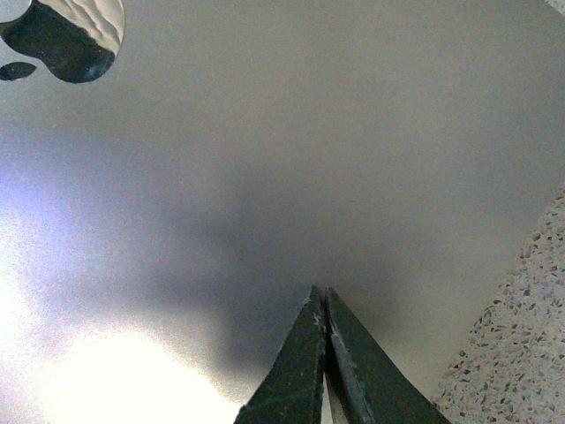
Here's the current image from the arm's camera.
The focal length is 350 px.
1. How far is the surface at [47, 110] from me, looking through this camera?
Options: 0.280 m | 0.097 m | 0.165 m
0.097 m
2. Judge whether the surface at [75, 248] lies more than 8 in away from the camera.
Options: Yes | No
No
